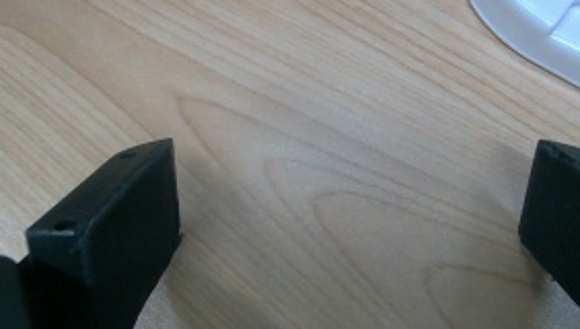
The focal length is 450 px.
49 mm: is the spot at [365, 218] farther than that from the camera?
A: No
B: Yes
B
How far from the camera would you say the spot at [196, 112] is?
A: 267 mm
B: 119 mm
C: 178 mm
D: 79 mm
B
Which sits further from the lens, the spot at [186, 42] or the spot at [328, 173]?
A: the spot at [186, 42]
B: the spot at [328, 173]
A
